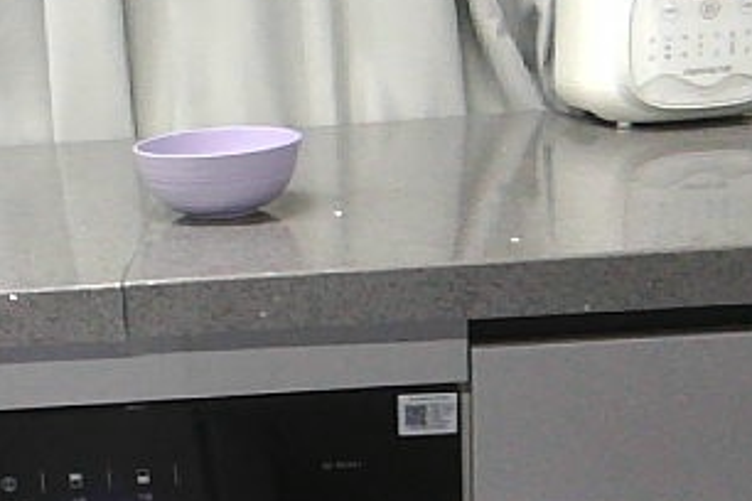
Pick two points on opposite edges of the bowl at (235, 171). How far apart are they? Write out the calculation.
Real span ≈ 11.8 cm
Endpoints: (138, 171), (291, 171)
Apparent span = 291 − 138 = 153 px
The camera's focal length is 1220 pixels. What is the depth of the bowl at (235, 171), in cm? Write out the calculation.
Distance from the camera = focal length × real span / apparent span = 1220 × 11.8 / 153 = 94.1 cm
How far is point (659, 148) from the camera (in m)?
1.10
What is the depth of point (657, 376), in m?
0.82
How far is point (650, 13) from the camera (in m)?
1.15
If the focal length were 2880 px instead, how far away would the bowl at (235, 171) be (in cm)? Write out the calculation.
Distance from the camera = focal length × real span / apparent span = 2880 × 11.8 / 153 = 222.1 cm
